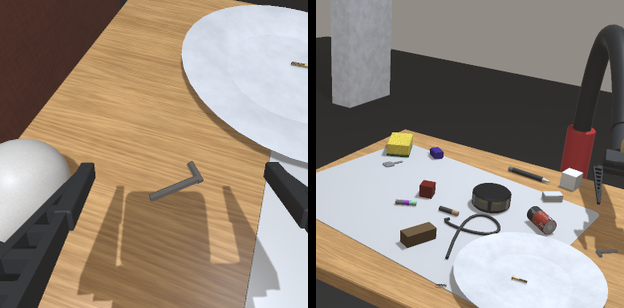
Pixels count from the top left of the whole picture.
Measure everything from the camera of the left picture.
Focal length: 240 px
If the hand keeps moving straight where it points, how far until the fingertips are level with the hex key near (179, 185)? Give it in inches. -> ~2.6 in
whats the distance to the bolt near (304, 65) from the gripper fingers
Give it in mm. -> ~251 mm
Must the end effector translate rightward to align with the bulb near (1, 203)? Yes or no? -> no
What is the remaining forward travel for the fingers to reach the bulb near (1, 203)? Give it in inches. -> ~0.6 in
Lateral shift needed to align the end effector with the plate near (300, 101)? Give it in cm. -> right 13.8 cm
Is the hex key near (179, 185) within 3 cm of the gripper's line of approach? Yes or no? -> no
